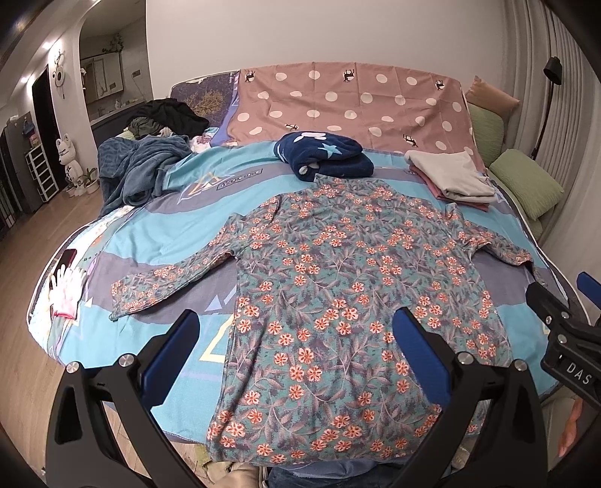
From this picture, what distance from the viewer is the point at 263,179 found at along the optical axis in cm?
64.2

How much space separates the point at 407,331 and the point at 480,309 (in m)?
0.315

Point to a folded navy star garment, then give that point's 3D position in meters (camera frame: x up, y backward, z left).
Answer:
(324, 156), at (0.219, -0.543, -0.067)

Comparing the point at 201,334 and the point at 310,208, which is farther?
the point at 310,208

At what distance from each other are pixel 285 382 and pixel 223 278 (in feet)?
0.705

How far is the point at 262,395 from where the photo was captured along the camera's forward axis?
0.729 feet

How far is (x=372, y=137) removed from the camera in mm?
954

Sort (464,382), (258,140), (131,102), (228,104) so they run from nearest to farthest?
1. (464,382)
2. (258,140)
3. (228,104)
4. (131,102)

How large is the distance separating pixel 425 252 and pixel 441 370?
370 mm

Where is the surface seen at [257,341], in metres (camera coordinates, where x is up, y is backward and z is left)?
(-0.121, -0.268, 0.050)

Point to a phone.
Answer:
(67,257)

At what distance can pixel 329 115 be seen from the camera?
1.070m

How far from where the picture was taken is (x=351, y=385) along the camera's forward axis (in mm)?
226

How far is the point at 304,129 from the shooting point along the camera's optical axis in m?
1.010

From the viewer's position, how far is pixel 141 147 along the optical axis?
2.566ft

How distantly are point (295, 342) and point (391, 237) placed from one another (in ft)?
0.872

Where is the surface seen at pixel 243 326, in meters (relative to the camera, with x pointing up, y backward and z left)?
(-0.109, -0.287, 0.072)

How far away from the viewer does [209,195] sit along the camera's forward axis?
70.8cm

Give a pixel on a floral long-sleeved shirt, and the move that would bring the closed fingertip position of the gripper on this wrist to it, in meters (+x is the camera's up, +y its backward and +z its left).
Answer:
[337,278], offset (-0.016, -0.211, -0.061)

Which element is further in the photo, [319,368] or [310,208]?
[310,208]
